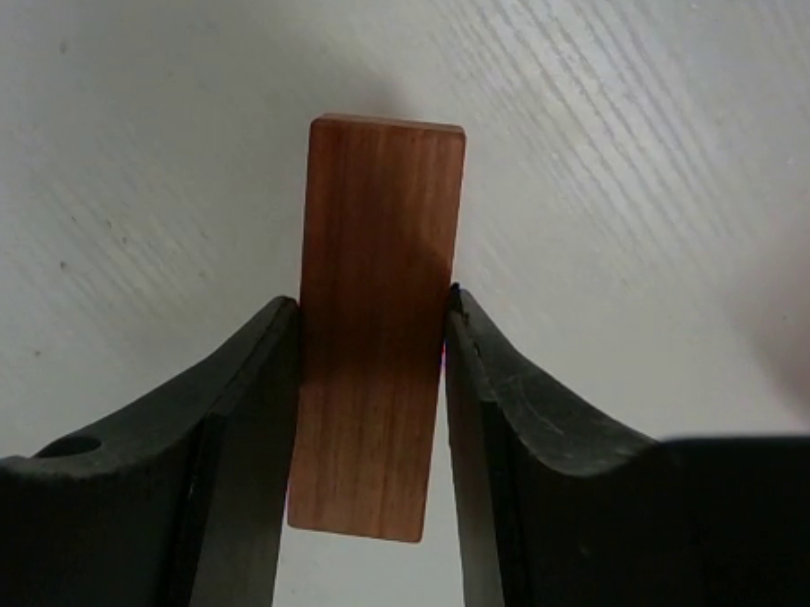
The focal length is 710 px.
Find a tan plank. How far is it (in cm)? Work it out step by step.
Position in the image: (381, 218)
Endpoints: (348, 533), (389, 121)
Span in pixels = √((389 − 348)² + (533 − 121)²) = 414 px
Real span ≈ 8.9 cm
Distance = focal length × real span ÷ span in pixels = 710 × 8.9 ÷ 414 = 15.3 cm
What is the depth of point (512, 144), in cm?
17.9
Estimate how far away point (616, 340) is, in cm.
19.7
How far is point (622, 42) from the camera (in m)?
0.172
